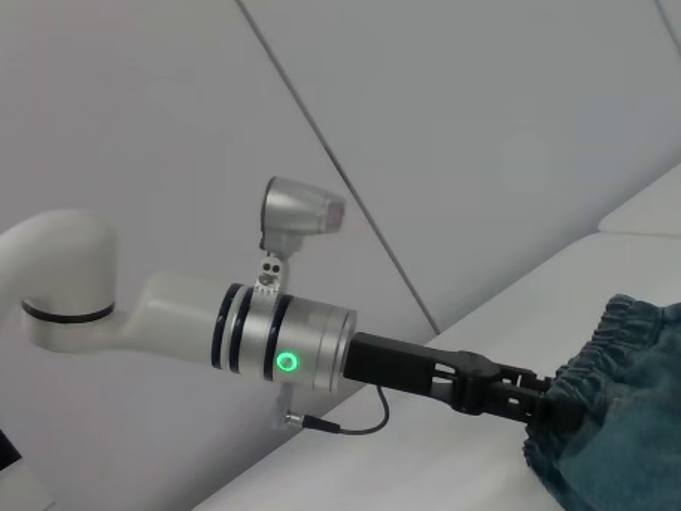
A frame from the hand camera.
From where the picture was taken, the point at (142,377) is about 0.846 m away.
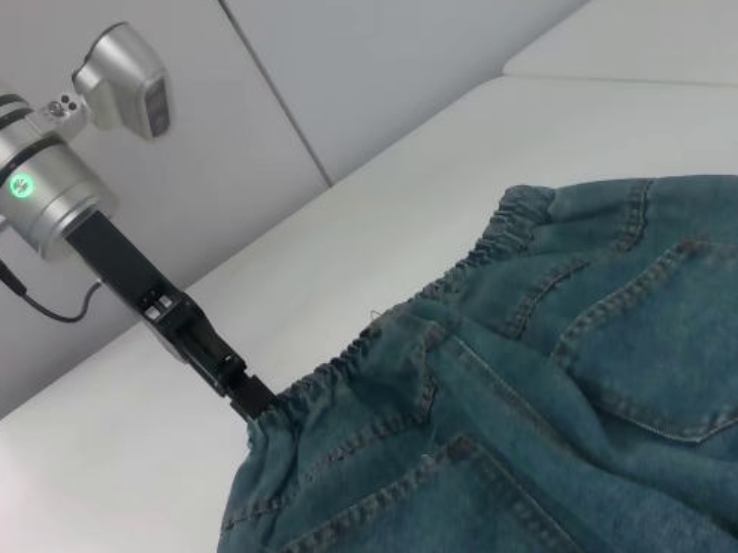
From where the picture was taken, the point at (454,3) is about 0.864 m away.
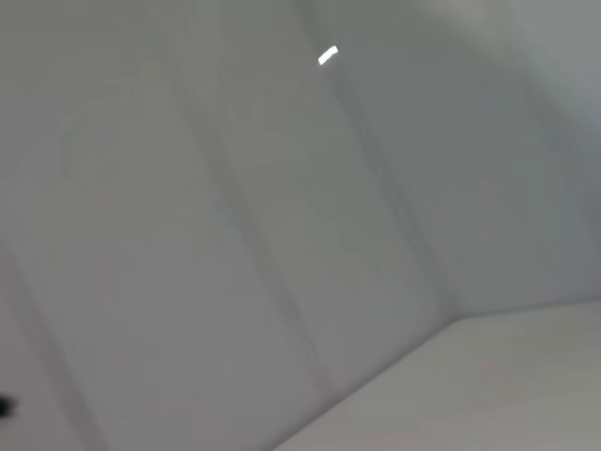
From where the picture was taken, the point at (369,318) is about 0.929 m away.
